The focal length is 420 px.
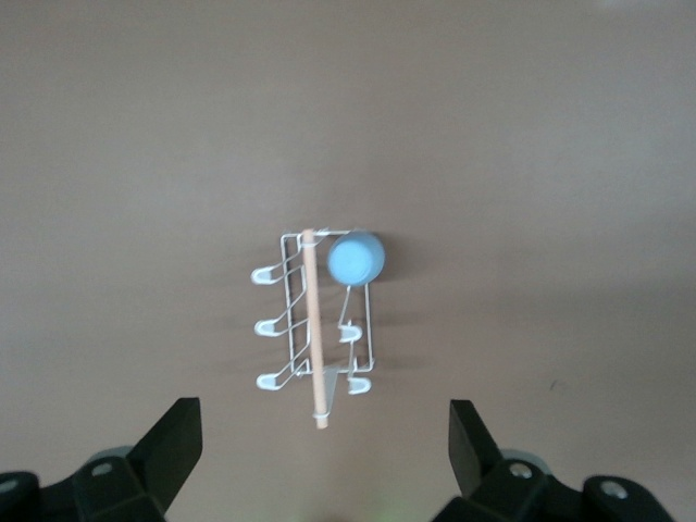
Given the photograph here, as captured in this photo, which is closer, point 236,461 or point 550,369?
point 550,369

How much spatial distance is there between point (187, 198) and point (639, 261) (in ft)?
2.376

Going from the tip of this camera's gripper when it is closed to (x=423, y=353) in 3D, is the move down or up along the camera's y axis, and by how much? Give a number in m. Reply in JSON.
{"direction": "down", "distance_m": 0.083}

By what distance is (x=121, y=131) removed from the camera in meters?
0.667

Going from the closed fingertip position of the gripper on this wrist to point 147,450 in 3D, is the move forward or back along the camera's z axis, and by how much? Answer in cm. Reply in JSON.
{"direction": "back", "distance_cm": 4.8}

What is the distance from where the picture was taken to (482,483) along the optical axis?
0.355ft

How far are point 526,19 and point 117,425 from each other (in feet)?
3.079

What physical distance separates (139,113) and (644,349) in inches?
35.08

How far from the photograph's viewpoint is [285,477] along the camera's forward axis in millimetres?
735

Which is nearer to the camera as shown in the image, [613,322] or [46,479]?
[613,322]

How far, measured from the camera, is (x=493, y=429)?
70.5 centimetres

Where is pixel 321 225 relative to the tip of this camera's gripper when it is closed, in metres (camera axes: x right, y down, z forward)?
(-0.037, -0.126, 0.508)

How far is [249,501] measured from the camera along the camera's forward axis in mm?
745

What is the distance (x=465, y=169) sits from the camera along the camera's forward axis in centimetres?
64.9

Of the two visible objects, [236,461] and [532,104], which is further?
[236,461]

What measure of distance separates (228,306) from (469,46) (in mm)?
552

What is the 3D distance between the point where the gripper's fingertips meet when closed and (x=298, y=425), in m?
0.601

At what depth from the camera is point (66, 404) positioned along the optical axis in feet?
2.411

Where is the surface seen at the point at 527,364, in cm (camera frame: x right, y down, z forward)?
(28.9, 16.2, 68.7)

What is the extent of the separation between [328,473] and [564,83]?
29.02 inches

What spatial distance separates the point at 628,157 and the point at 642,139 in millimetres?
32

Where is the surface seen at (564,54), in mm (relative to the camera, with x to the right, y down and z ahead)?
(317, -313, 621)

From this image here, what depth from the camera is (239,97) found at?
651mm

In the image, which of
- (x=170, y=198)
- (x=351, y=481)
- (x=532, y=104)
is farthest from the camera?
(x=351, y=481)

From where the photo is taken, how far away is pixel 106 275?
70.0 cm

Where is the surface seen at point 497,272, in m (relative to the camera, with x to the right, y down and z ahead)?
(0.232, 0.011, 0.669)

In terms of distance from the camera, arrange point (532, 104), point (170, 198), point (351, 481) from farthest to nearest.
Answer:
point (351, 481), point (170, 198), point (532, 104)
